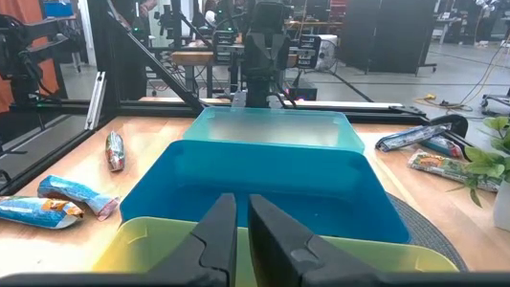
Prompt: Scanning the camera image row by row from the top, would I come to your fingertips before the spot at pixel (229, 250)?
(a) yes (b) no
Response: a

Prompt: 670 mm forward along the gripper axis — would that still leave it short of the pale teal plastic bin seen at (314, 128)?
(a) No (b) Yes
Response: a

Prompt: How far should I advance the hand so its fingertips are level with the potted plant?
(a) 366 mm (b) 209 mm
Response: b

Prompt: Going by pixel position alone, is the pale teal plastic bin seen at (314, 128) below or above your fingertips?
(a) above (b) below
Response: a

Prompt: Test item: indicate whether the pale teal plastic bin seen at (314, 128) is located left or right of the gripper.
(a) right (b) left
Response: a

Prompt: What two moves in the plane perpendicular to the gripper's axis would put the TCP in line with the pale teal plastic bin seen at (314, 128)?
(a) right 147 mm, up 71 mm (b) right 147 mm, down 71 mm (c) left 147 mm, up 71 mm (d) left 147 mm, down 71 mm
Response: b

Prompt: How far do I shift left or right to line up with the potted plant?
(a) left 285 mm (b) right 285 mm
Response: b

